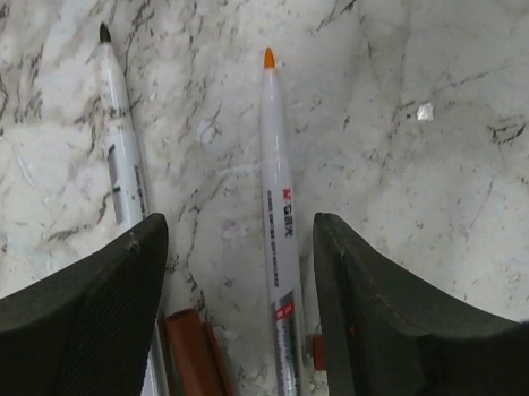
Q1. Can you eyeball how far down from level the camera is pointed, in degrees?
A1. 85 deg

